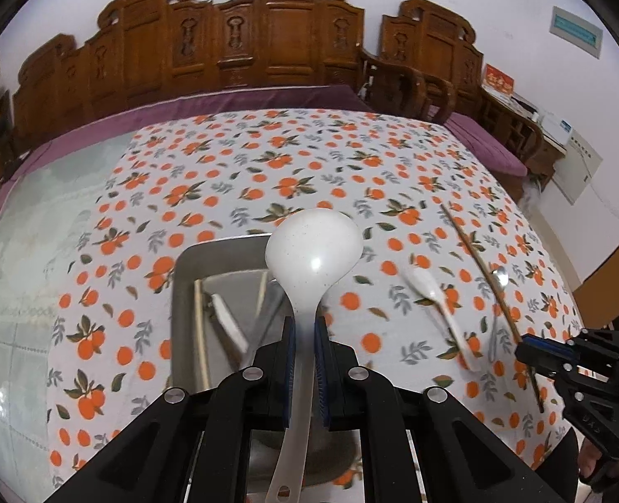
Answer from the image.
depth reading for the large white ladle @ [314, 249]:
12.6 cm
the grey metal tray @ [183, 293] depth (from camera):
20.8 cm
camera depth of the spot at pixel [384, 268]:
28.9 cm
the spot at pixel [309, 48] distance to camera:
90.1 cm
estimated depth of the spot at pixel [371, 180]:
39.2 cm
